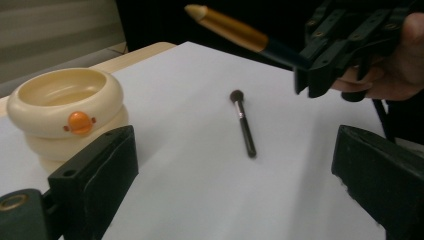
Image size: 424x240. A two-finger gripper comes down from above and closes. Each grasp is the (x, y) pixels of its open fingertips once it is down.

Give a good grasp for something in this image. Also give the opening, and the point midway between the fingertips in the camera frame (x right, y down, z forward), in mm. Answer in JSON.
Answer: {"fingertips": [[224, 117], [258, 120]], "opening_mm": 55, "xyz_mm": [48, -1, 346]}

